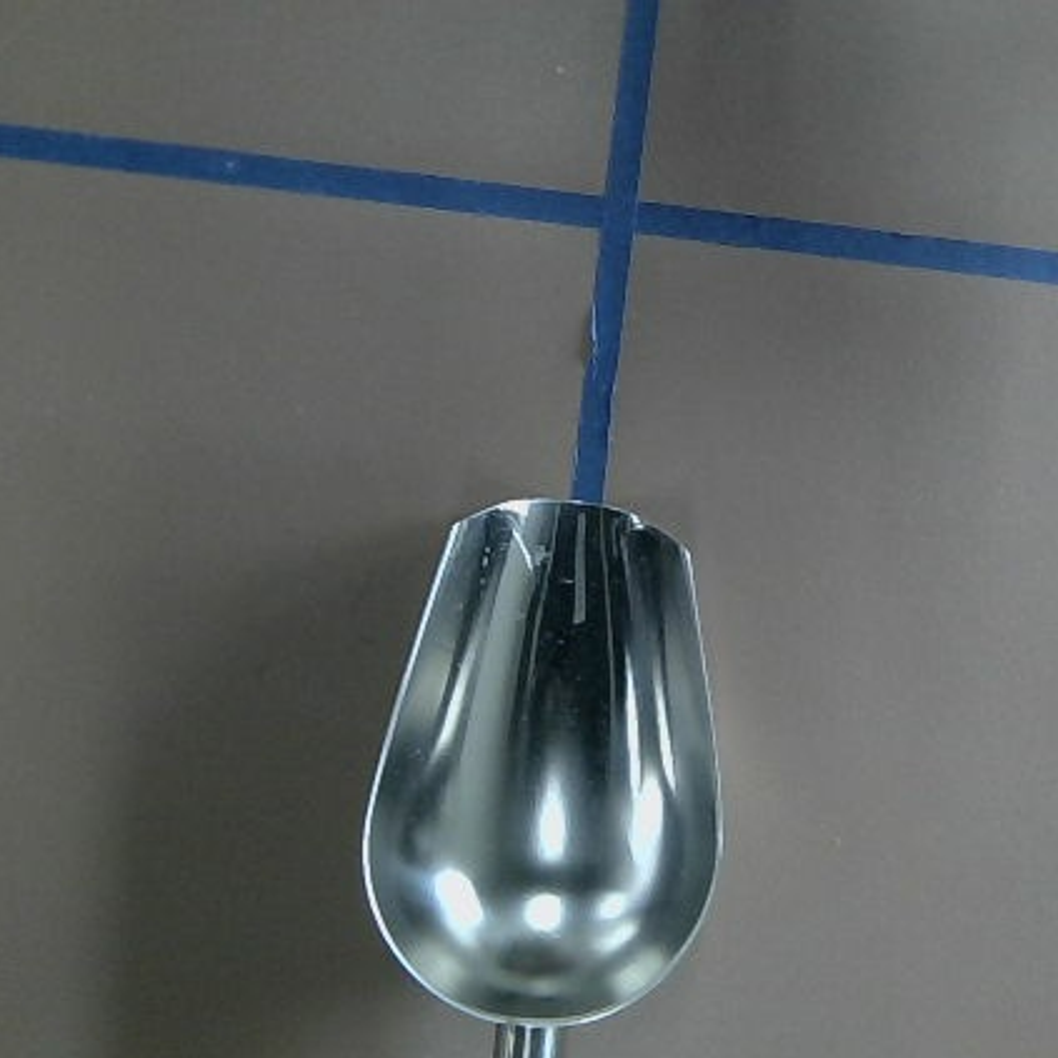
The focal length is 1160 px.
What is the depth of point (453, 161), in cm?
35.3
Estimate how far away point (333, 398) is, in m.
0.352
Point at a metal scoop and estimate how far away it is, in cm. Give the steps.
Location: (546, 811)
Opposite edges: (366, 850), (719, 850)
Apparent span = 719 - 366 = 353 px
Physical span ≈ 9.7 cm
Distance from the camera = focal length × physical span / apparent span = 1160 × 9.7 / 353 = 31.9 cm
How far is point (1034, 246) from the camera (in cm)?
36.2
